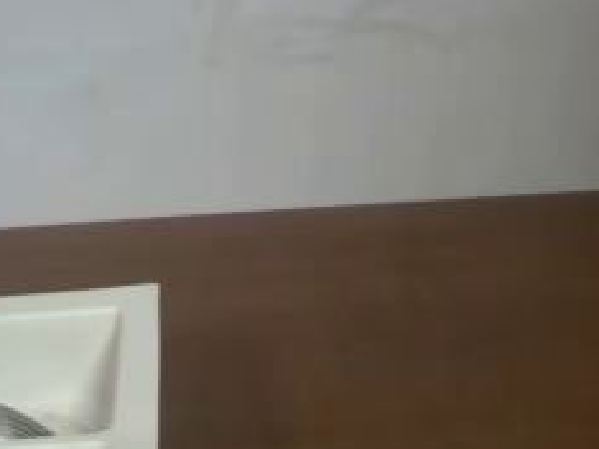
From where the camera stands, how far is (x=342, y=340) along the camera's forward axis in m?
0.462

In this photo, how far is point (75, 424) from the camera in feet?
1.289

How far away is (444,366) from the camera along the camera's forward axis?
438 mm

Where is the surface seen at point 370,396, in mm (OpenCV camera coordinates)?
(35, 87, 414)

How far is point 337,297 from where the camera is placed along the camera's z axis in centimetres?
50.5

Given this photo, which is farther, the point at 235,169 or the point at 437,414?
the point at 235,169

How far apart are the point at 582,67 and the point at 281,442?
372 millimetres

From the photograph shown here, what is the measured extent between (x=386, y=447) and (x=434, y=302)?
140 mm

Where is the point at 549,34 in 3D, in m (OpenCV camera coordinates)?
(0.172, -0.130, 0.595)

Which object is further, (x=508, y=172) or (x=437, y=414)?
(x=508, y=172)

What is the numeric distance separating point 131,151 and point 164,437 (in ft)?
0.897

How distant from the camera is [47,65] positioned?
1.878ft

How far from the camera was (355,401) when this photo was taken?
410 millimetres

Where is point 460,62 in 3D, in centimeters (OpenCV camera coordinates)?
(11.1, -11.2, 59.7)

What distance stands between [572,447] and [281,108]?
1.047ft

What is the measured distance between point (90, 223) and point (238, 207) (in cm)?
11.1

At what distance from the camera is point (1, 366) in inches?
15.71

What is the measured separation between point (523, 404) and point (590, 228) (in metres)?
0.222

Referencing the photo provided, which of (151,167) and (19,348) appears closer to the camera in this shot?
(19,348)

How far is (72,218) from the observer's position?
62.0 centimetres

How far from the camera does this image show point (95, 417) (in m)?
0.397
